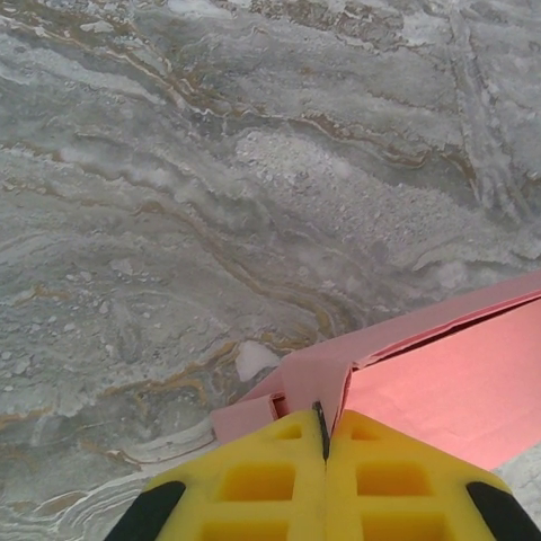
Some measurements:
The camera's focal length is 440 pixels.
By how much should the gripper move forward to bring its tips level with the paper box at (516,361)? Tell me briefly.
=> 54 mm along the approach axis.
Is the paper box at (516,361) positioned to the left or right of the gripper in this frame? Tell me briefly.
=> Right.
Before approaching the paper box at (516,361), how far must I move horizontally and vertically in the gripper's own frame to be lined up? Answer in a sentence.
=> Shift 66 mm to the right and 21 mm down.
